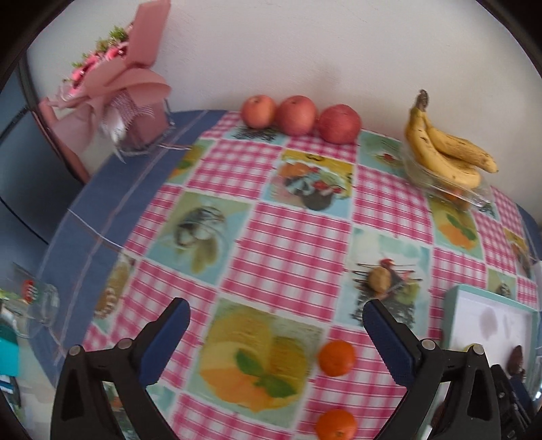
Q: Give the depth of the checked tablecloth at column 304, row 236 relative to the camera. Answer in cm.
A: 24.2
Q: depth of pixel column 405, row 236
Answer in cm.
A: 23.1
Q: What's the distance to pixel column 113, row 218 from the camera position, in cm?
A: 27.6
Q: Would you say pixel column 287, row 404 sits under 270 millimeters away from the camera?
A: yes
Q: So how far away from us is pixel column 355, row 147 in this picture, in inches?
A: 13.0
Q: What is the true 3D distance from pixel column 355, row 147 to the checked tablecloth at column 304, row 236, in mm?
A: 215
